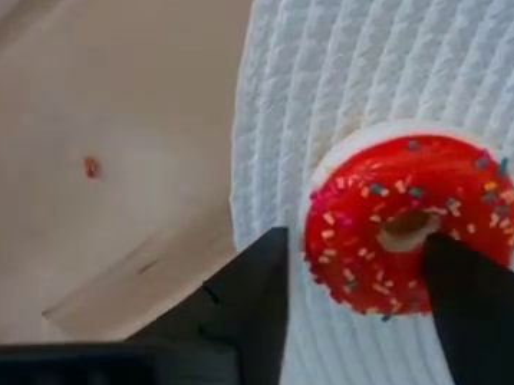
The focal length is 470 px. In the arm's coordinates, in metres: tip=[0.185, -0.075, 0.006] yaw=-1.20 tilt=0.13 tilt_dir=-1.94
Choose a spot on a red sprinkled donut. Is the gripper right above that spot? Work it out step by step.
Red sprinkled donut: at (411, 223)
Spot straight below the gripper: (364, 250)
Error right in the image ≈ 0.008 m
Error up in the image ≈ 0.012 m
Image right, in the arm's axes = (cos(yaw), sin(yaw)) = (cos(-1.20), sin(-1.20)) = (0.362, -0.932)
Image up, in the arm's axes = (-sin(yaw), cos(yaw)) = (0.932, 0.362)
Move = error right * image right + error up * image up = 0.008 * (0.362, -0.932) + 0.012 * (0.932, 0.362) = (0.014, -0.003) m
Target = tip + move = (0.185, -0.075) + (0.014, -0.003) = (0.199, -0.078) m
Distance to move = sqrt(0.014^2 + (-0.003)^2) = 0.014 m
Lined up (within 0.02 m)? 0.014 < 0.02, so yes
